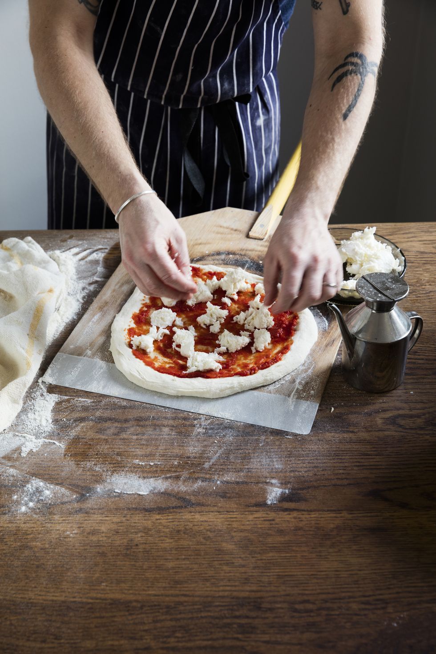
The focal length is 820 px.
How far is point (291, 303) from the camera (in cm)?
107.7
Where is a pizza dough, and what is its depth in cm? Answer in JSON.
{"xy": [204, 383], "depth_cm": 109.7}
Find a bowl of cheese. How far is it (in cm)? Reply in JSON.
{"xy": [364, 258], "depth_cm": 122.6}
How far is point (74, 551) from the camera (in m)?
0.931
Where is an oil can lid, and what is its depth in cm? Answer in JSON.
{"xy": [381, 290], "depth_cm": 101.6}
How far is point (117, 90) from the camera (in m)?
1.371
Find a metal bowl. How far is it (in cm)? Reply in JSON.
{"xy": [346, 235], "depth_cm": 134.7}
